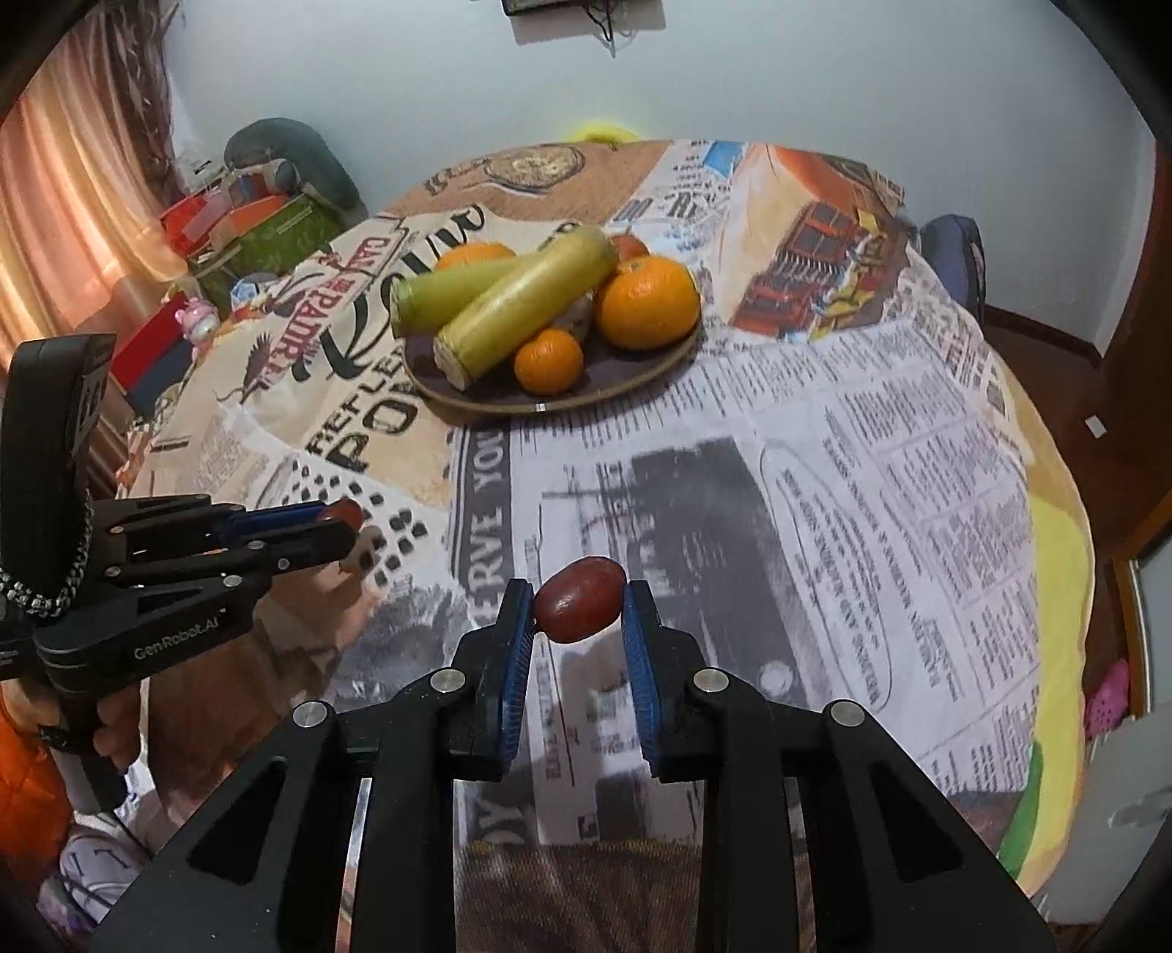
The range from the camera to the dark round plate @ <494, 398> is 24.4 centimetres.
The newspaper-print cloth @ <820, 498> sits 18.4 centimetres from the camera.
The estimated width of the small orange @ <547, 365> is 3.7 centimetres.
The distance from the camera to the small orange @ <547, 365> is 22.7 centimetres.
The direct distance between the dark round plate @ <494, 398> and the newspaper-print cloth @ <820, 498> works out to 17.4 centimetres.
